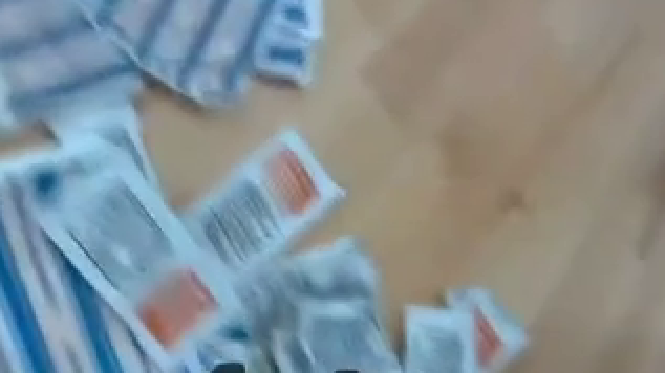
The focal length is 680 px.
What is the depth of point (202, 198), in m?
0.228
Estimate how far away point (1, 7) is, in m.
0.197
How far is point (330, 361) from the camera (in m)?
0.241
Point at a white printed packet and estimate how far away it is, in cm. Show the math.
Pixel: (116, 231)
Edges: (77, 183), (205, 333)
Span in the image = √((205 − 77)² + (333 − 183)²) = 197 px
Real span ≈ 6.0 cm
Distance = focal length × real span / span in the image = 680 × 6.0 / 197 = 20.7 cm
